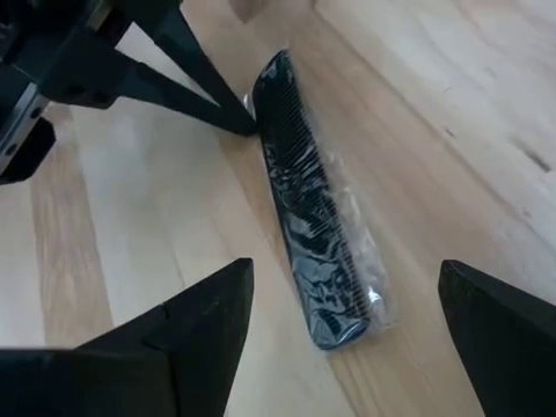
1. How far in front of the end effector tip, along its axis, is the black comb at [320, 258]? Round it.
3 cm
